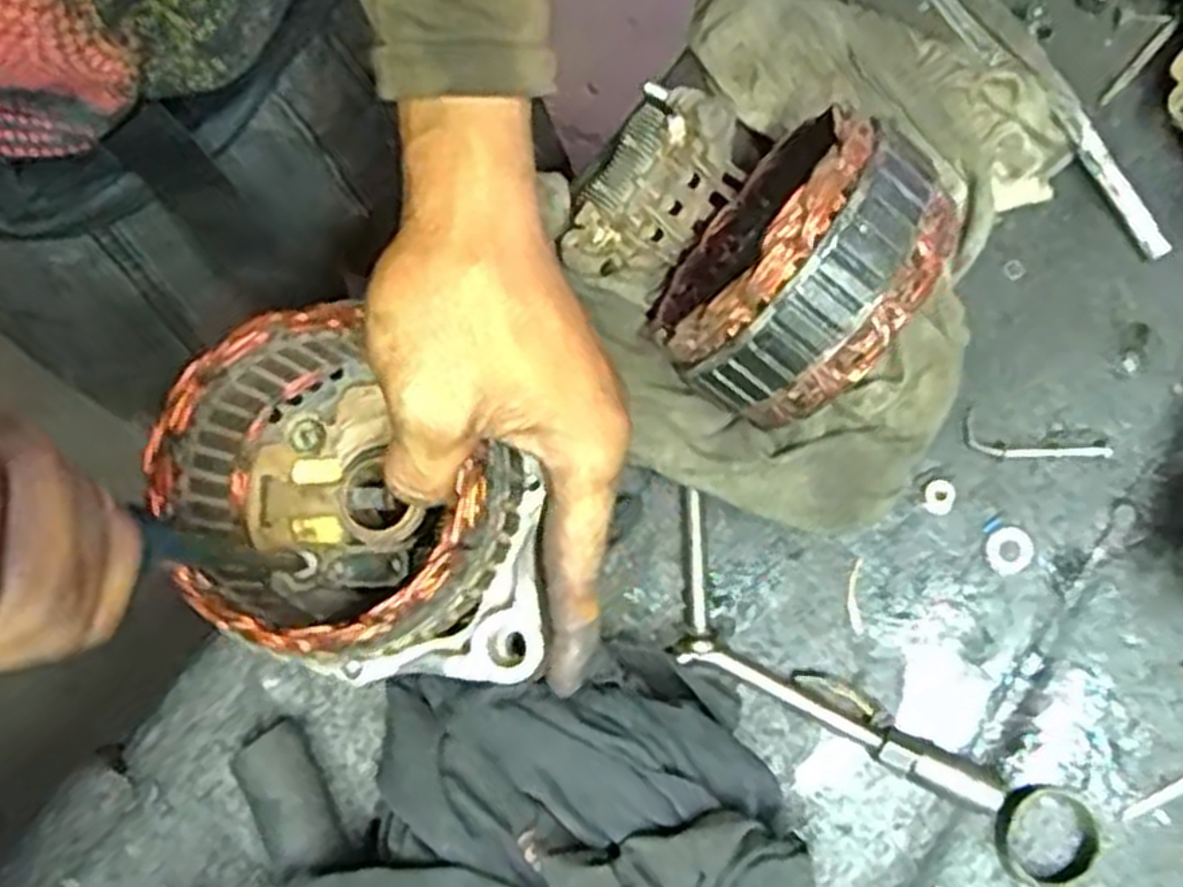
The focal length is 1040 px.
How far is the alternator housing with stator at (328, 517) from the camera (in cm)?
36.3
